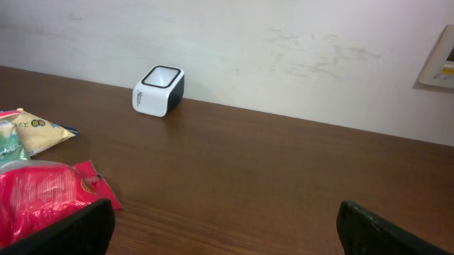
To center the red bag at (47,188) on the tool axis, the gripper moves 20.6cm to the left and 10.4cm down.
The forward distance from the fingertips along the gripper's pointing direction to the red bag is 13.7cm.
